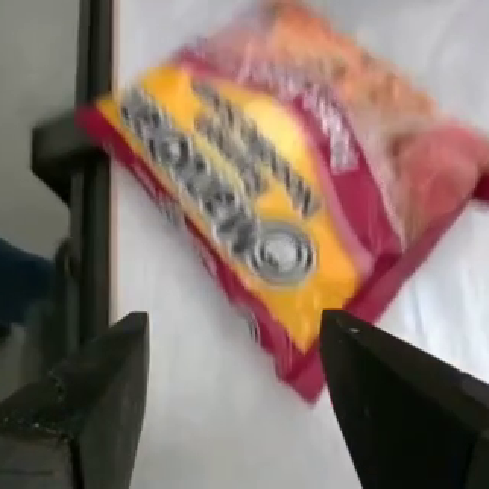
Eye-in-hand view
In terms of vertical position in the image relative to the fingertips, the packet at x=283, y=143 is further up.
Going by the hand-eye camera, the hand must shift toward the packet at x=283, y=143 up.
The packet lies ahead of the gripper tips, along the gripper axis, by 78 mm.
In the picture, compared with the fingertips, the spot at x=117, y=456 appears lower.
